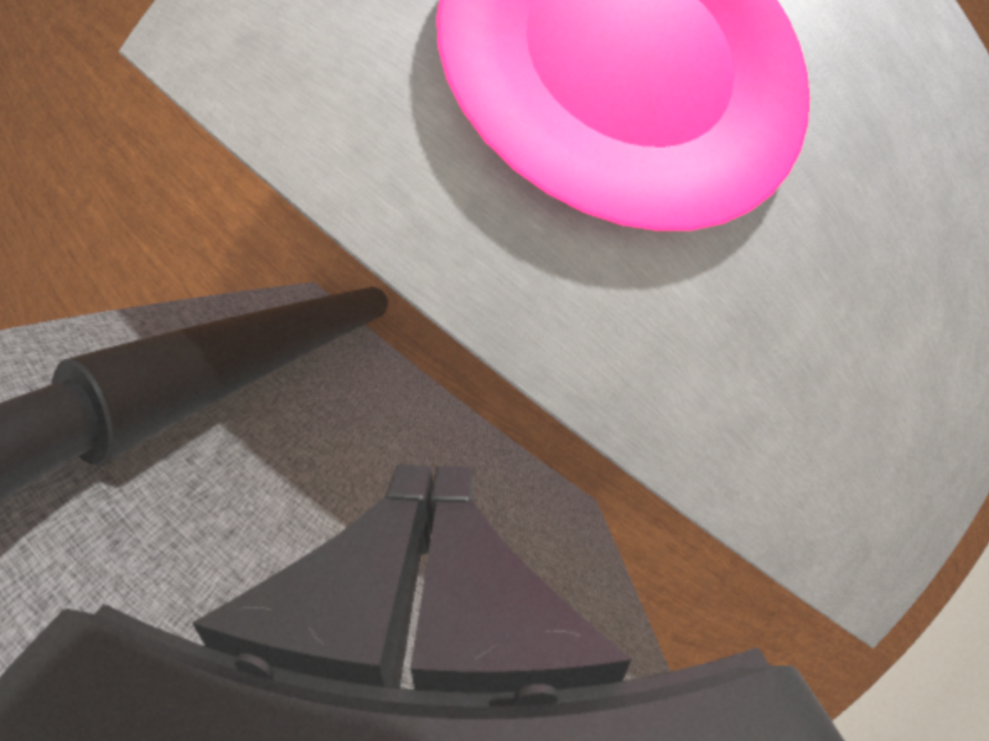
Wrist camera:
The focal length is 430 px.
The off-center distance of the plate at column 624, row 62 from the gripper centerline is 9.5cm right.
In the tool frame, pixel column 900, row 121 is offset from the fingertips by 36.0cm right, 18.5cm up and 14.1cm forward.
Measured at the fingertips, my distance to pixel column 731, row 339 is 21.6cm.
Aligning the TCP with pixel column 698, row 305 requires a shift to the right.
